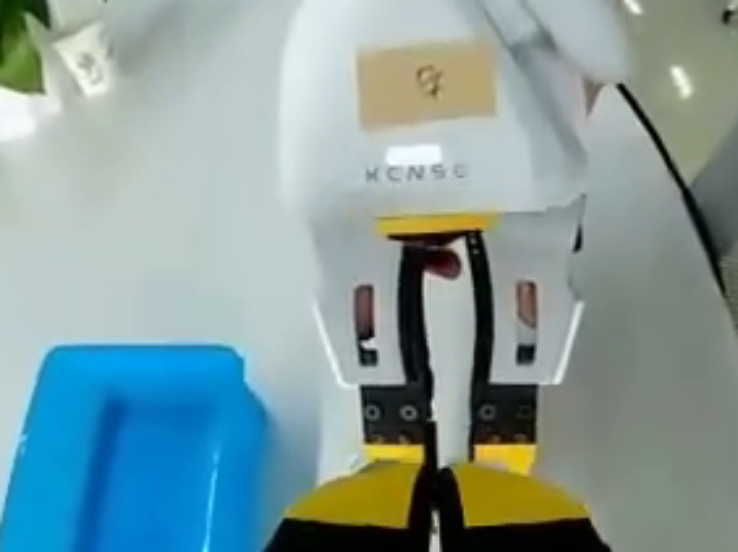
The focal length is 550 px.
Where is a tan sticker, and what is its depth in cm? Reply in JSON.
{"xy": [425, 82], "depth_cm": 9.6}
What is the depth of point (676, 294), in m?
0.276
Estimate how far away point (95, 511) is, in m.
0.220
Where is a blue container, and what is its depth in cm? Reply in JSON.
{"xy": [140, 461], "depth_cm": 24.1}
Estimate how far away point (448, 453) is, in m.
0.236
